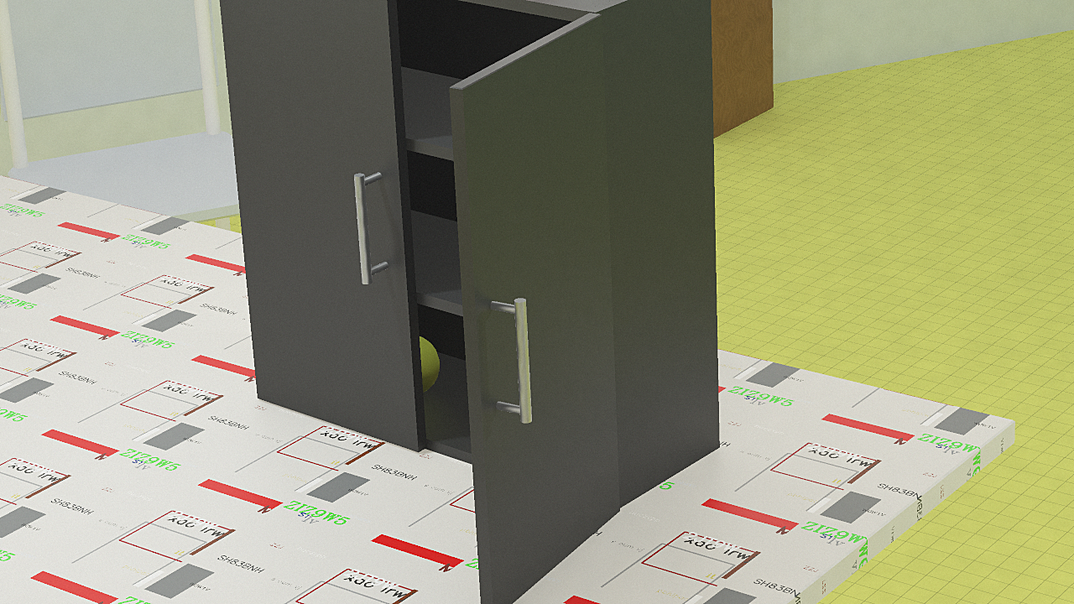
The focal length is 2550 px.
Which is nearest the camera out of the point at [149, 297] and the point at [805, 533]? The point at [805, 533].
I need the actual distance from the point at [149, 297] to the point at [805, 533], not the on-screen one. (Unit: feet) About 3.4 feet.
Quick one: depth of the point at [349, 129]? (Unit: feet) About 8.8 feet.
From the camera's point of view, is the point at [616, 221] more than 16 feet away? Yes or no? No.
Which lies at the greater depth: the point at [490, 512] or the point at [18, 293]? The point at [18, 293].
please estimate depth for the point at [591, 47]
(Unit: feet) About 8.0 feet.
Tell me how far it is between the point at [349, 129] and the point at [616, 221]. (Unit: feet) About 1.1 feet.
